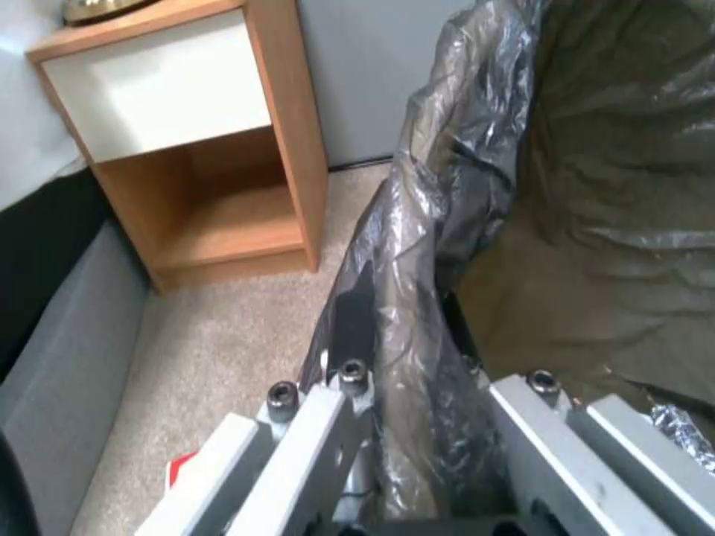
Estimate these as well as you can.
Operator: So how much further back is point [221, 258] than point [132, 372], then (inches)? Tell me briefly.
Robot: Point [221, 258] is farther by 6.1 inches.
Operator: Checking: how far is point [360, 40] from my camera right now (inches)? Tell me briefly.
Robot: Looks like 33.6 inches.
Operator: Depth estimate for point [40, 437], please. [inches] Tell me briefly.
Robot: Roughly 20.0 inches from the viewpoint.
